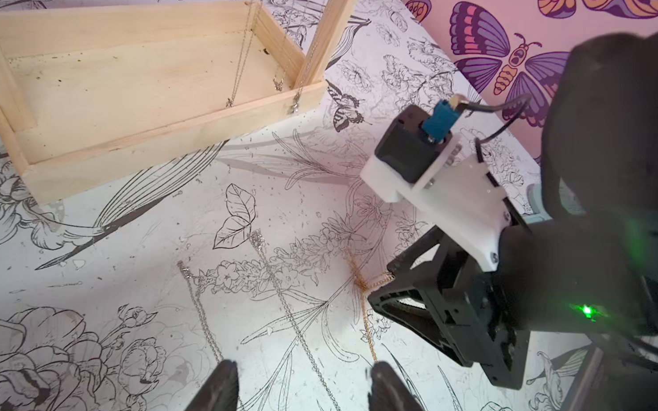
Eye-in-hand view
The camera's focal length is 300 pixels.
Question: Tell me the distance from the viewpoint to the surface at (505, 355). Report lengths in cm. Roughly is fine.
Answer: 17 centimetres

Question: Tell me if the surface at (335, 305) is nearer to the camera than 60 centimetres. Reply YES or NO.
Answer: YES

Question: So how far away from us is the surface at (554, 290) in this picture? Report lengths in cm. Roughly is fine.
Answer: 16 centimetres

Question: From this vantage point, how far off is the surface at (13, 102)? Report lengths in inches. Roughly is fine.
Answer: 8 inches

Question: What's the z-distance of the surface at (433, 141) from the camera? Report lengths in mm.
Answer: 169 millimetres

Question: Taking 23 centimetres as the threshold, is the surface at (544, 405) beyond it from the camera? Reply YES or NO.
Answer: YES

